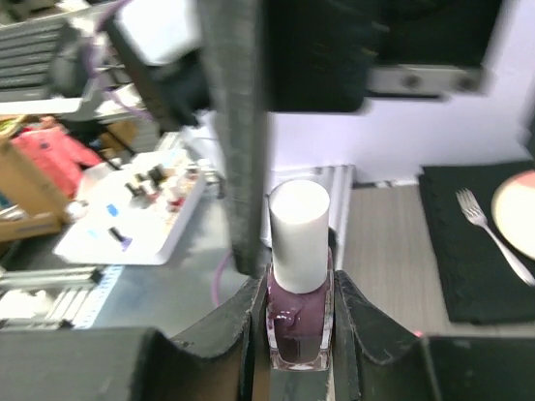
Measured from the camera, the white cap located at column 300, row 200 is 9.8 cm away.
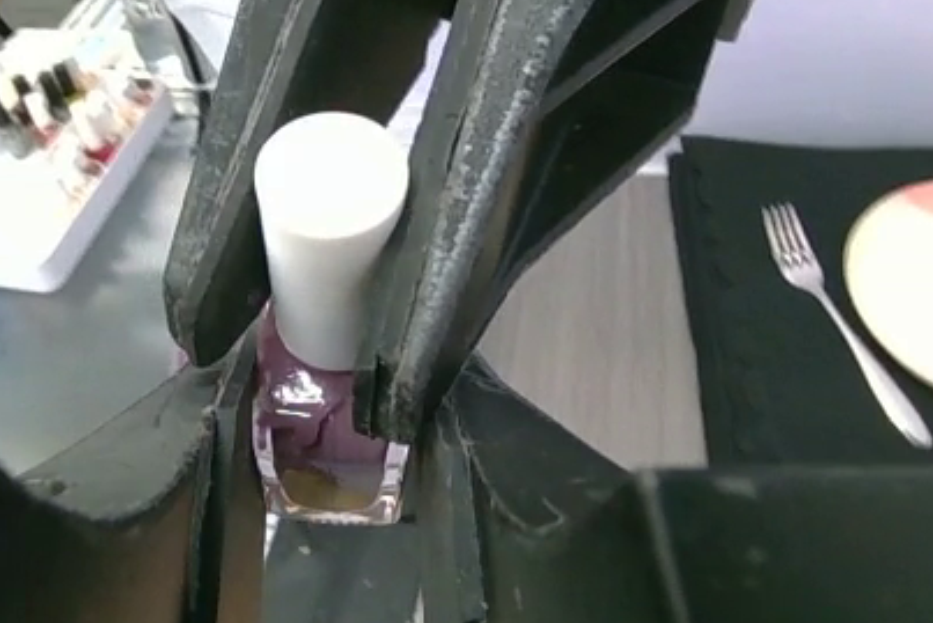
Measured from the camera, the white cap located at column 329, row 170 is 9.5 cm away.
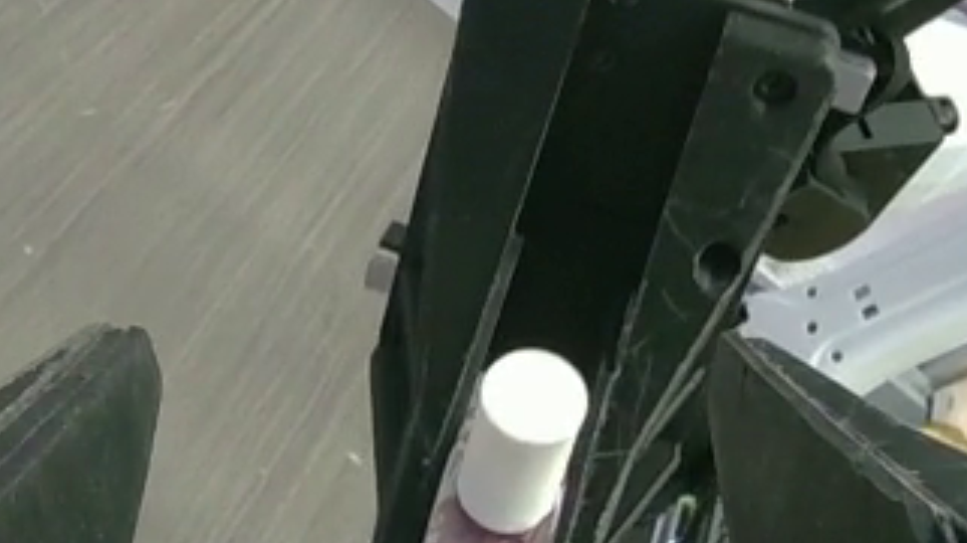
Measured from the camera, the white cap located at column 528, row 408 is 17.1 cm away.
